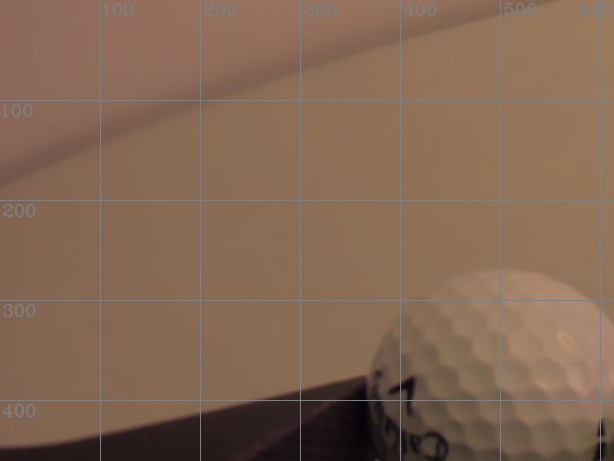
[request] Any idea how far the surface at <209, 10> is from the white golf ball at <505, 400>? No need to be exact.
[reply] Estimated: 19 in.
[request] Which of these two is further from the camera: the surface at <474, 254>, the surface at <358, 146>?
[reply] the surface at <358, 146>
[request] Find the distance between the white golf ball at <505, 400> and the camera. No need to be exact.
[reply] The depth is 4 in.
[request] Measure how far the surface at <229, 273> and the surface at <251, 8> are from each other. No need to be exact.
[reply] Estimated: 9 in.
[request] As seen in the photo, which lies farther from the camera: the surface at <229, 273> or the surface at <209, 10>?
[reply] The surface at <209, 10> sits farther back.
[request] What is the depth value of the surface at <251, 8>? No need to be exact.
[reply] Around 21 in.
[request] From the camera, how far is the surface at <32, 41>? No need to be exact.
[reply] Maybe 19 in.
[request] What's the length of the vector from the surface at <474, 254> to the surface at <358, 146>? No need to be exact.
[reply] The distance is about 5 in.
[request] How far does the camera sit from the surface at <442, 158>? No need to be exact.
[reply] The surface at <442, 158> sits about 19 in away.
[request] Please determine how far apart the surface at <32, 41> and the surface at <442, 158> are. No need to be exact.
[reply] I'd say 14 in.
